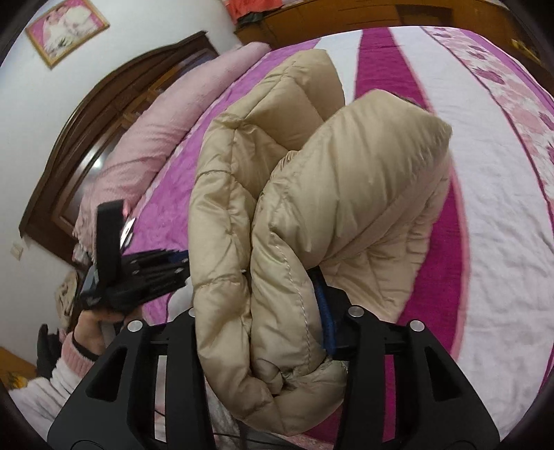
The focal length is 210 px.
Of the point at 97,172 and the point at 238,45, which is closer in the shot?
the point at 97,172

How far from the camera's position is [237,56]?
3.392ft

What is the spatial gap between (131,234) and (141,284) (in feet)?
1.940

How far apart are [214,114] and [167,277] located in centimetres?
86.4

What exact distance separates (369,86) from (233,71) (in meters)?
0.914

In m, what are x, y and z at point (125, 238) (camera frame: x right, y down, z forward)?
(-0.535, 0.062, 0.619)

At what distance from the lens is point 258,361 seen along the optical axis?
0.077 metres

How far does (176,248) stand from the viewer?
454mm

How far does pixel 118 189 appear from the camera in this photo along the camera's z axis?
64.0cm

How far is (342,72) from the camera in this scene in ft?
1.772

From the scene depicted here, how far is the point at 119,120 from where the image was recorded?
3.032 ft

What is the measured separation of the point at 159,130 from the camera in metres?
0.747

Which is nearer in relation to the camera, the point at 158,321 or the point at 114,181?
the point at 158,321

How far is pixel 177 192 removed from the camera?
604 mm

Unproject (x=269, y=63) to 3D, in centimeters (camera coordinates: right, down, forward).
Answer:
(-3.0, -95.0, 101.1)

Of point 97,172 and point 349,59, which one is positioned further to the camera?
point 97,172

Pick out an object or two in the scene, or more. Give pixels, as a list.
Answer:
- bed [502,215]
- beige puffer jacket [277,215]

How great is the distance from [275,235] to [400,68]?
2.226 ft
